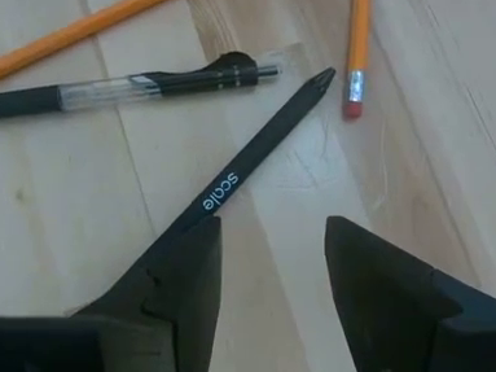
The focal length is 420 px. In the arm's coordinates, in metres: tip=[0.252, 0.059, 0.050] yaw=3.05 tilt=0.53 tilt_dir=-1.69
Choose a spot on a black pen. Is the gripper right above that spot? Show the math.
Black pen: at (220, 189)
Going straight down, the gripper lands at: (258, 232)
Offset right in the picture ≈ -0.016 m
Offset up in the picture ≈ 0.017 m
Picture right, in the arm's axes = (cos(yaw), sin(yaw)) = (cos(3.05), sin(3.05)) = (-0.996, 0.091)
Picture up, in the arm's axes = (-sin(yaw), cos(yaw)) = (-0.091, -0.996)
Move = offset right × picture right + offset up × picture up = -0.016 × (-0.996, 0.091) + 0.017 × (-0.091, -0.996) = (0.014, -0.018) m
Target = tip + move = (0.252, 0.059) + (0.014, -0.018) = (0.266, 0.041) m
Distance to move = √(0.014² + (-0.018)²) = 0.023 m
Lined up (within 0.02 m)? 0.023 ≥ 0.02, so no
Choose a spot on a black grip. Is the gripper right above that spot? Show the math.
Black grip: at (35, 100)
Going straight down, the gripper lands at: (258, 232)
Offset right in the picture ≈ -0.092 m
Offset up in the picture ≈ 0.054 m
Picture right, in the arm's axes = (cos(yaw), sin(yaw)) = (cos(3.05), sin(3.05)) = (-0.996, 0.091)
Picture up, in the arm's axes = (-sin(yaw), cos(yaw)) = (-0.091, -0.996)
Move = offset right × picture right + offset up × picture up = -0.092 × (-0.996, 0.091) + 0.054 × (-0.091, -0.996) = (0.087, -0.062) m
Target = tip + move = (0.252, 0.059) + (0.087, -0.062) = (0.339, -0.003) m
Distance to move = √(0.087² + (-0.062)²) = 0.107 m
Lined up (within 0.02 m)? 0.107 ≥ 0.02, so no
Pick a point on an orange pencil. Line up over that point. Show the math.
Orange pencil: at (84, 27)
Going straight down, the gripper lands at: (258, 232)
Offset right in the picture ≈ -0.076 m
Offset up in the picture ≈ 0.088 m
Picture right, in the arm's axes = (cos(yaw), sin(yaw)) = (cos(3.05), sin(3.05)) = (-0.996, 0.091)
Picture up, in the arm's axes = (-sin(yaw), cos(yaw)) = (-0.091, -0.996)
Move = offset right × picture right + offset up × picture up = -0.076 × (-0.996, 0.091) + 0.088 × (-0.091, -0.996) = (0.068, -0.095) m
Target = tip + move = (0.252, 0.059) + (0.068, -0.095) = (0.320, -0.036) m
Distance to move = √(0.068² + (-0.095)²) = 0.117 m
Lined up to begin with (within 0.02 m)? 0.117 ≥ 0.02, so no
